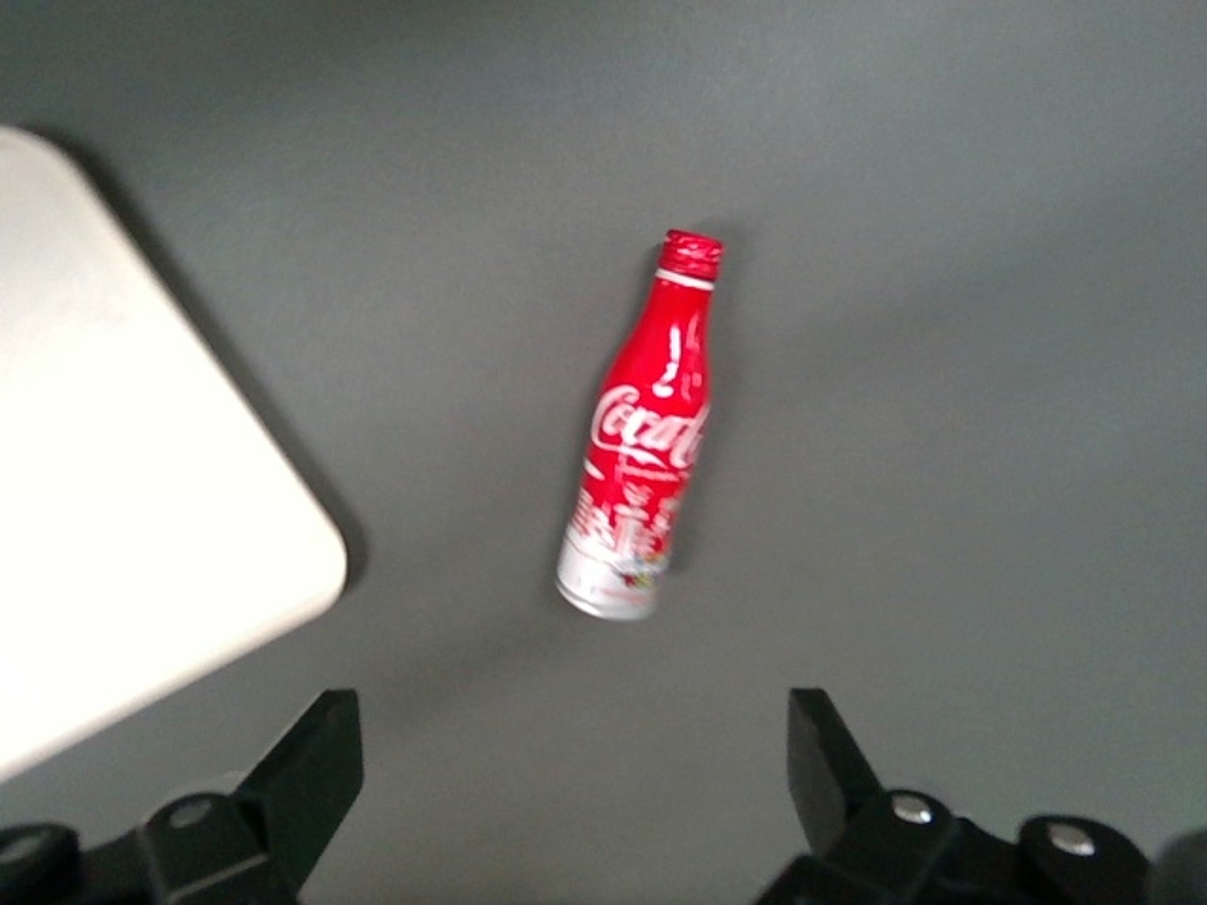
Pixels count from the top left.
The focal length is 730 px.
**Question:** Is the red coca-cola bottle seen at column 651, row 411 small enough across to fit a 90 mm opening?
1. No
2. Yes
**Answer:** 2

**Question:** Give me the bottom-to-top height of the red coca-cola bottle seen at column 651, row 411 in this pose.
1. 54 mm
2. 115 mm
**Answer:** 1

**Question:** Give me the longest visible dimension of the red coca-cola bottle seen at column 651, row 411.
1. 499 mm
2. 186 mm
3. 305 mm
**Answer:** 2

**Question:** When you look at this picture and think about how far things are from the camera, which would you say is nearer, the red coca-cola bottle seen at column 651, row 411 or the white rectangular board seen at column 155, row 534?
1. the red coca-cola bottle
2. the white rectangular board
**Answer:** 1

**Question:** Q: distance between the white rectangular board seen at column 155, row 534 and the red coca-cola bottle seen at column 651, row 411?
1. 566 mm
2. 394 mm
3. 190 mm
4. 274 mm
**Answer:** 4

